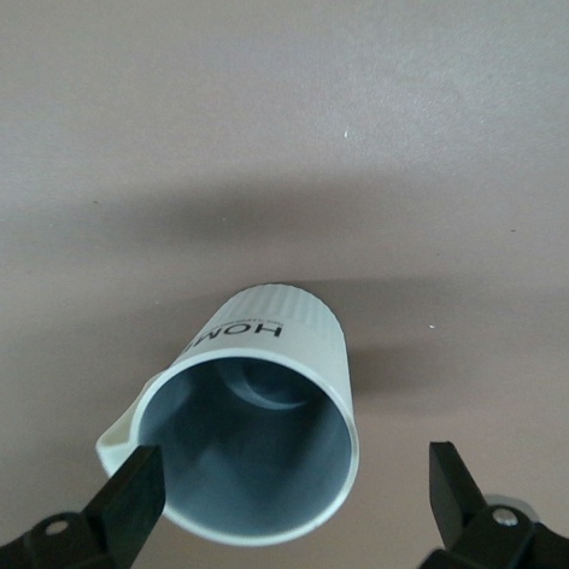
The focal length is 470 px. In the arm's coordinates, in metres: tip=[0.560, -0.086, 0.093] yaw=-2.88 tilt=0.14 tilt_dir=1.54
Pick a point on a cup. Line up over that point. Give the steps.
Cup: pixel (248, 418)
Where the gripper would land: (314, 344)
Gap right in the image: about -0.034 m
Gap up in the image: about -0.034 m
Image right, in the arm's axes = (cos(yaw), sin(yaw)) = (cos(-2.88), sin(-2.88)) = (-0.966, -0.259)
Image up, in the arm's axes = (-sin(yaw), cos(yaw)) = (0.259, -0.966)
Move = gap right * image right + gap up * image up = -0.034 * (-0.966, -0.259) + (-0.034) * (0.259, -0.966) = (0.024, 0.042) m
Goal = tip + move = (0.560, -0.086) + (0.024, 0.042) = (0.584, -0.044) m
Distance to move = sqrt(0.024^2 + 0.042^2) = 0.048 m
Lined up to begin with (within 0.02 m)? 0.048 >= 0.02, so no
